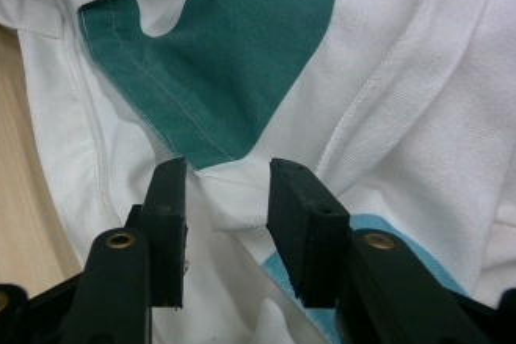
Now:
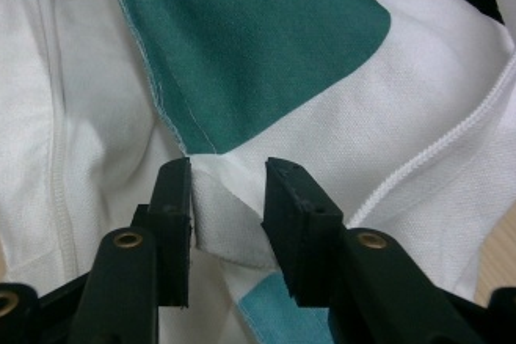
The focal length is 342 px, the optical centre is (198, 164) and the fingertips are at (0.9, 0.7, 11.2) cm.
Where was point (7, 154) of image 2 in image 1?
[66, 184]
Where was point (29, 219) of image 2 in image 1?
[90, 228]
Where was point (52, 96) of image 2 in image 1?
[91, 130]
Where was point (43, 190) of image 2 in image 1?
[96, 204]
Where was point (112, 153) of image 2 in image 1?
[146, 163]
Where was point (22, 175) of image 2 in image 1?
[80, 197]
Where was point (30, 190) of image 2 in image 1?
[87, 206]
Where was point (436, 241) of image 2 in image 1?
[451, 167]
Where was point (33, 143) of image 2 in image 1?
[83, 170]
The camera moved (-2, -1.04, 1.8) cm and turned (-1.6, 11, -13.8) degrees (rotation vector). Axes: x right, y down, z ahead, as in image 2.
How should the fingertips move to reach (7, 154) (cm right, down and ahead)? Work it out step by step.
Match in image 1: (66, 184)
Lens distortion: small
With the camera's turn undone = (66, 184) rotated by (1.6, -11, 13.8) degrees = (-16, 132)
Disparity in x = -16 - 7 = -23 px
Pixels from centre = -16 - 198 = -214 px
Depth = (focal length * move right - pixels from centre * move ahead) / disparity = (342 * (-2) - (-214) * 1.8) / (-23) = (-684 - (-385.2)) / (-23) = -298.8 / (-23) = 13.0 cm
Right of the camera = (x - centre x) * depth / focal length = (7 - 198) * 13.0 / 342 = -7.3 cm
Down from the camera = (y - centre y) * depth / focal length = (154 - 164) * 13.0 / 342 = -0.4 cm
Offset = (right, down, depth) - fingertips = (-7.3, -0.4, 13.0) - (0.9, 0.7, 11.2) = (-8.2, -1.1, 1.8) cm
Would the fingertips close on that exact spot? no
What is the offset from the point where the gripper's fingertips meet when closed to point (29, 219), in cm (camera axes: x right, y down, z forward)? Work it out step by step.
Match in image 1: (90, 228)
Lens distortion: small
With the camera's turn undone = (90, 228) rotated by (1.6, -11, 13.8) degrees = (1, 185)
Disparity in y = 185 - 219 = -34 px
Pixels from centre = 185 - 164 = 21 px
Depth = (focal length * move down - pixels from centre * move ahead) / disparity = (342 * (-1.04) - 21 * 1.8) / (-34) = (-355.68 - 37.8) / (-34) = -393.48 / (-34) = 11.6 cm
Right of the camera = (x - centre x) * depth / focal length = (29 - 198) * 11.6 / 342 = -5.7 cm
Down from the camera = (y - centre y) * depth / focal length = (219 - 164) * 11.6 / 342 = 1.9 cm
Offset = (right, down, depth) - fingertips = (-5.7, 1.9, 11.6) - (0.9, 0.7, 11.2) = (-6.6, 1.2, 0.4) cm
Would the fingertips close on that exact spot? no
